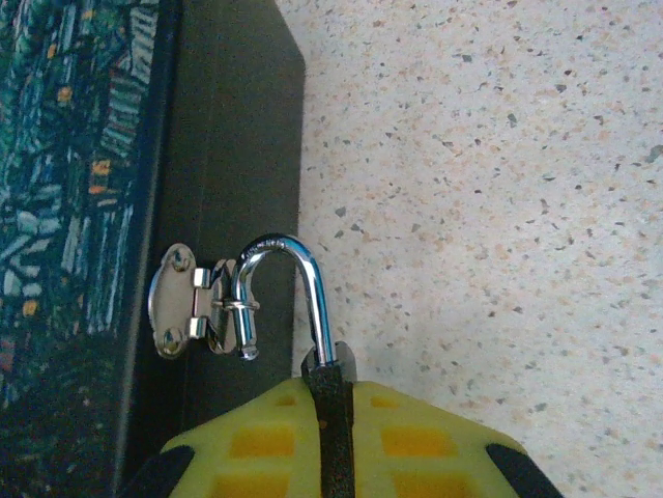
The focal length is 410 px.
Question: Depth estimate for the padlock seen at column 333, row 414, please.
Answer: 8.2 cm.

Question: What's the depth of the small metal hasp seen at column 176, row 305 in this frame?
Answer: 8.3 cm.

Question: how far is the silver shackle seen at column 319, row 312 from the padlock seen at column 333, row 414 in real life
Answer: 2.1 cm.

Question: How far back from the silver shackle seen at column 319, row 312 is point column 368, row 371 along the optical axis?
Answer: 5.7 cm.

Question: Estimate how far from the lens point column 560, row 473 is.
Answer: 12.3 cm.

Question: For the log: distance between point column 263, row 416 and the small metal hasp seen at column 176, row 305?
Answer: 2.9 cm.

Question: How far are point column 560, row 473 and point column 55, row 97 from each other?
Answer: 17.3 cm.

